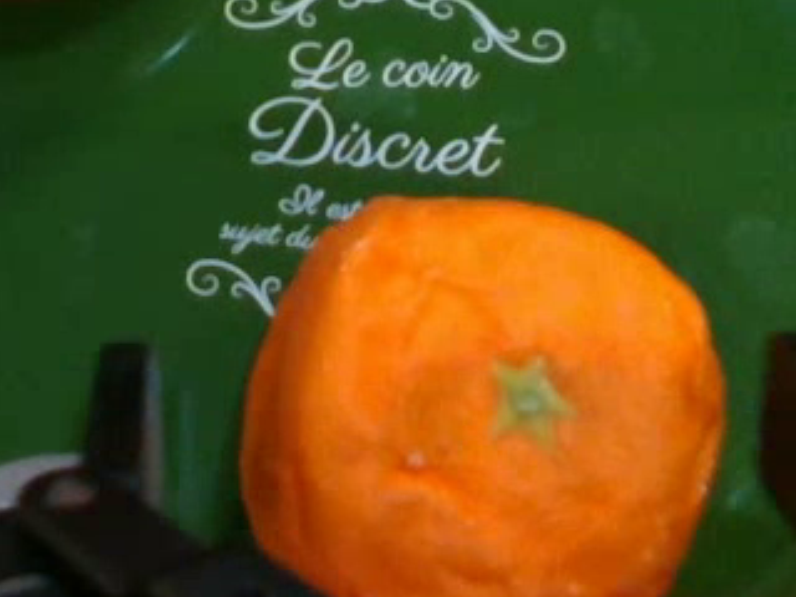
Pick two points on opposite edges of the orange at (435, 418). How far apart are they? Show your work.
Physical span: about 6.0 cm
Edges: (243, 414), (723, 425)
Span in the image = sqrt((723 - 243)^2 + (425 - 414)^2) = 480 px
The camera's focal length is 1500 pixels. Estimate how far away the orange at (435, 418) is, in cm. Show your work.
Distance from the camera = focal length * physical span / span in the image = 1500 * 6.0 / 480 = 18.8 cm
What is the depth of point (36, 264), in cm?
23.2
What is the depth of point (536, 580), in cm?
17.3
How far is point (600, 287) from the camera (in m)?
0.182
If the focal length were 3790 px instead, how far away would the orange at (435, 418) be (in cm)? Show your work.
Distance from the camera = focal length * physical span / span in the image = 3790 * 6.0 / 480 = 47.4 cm
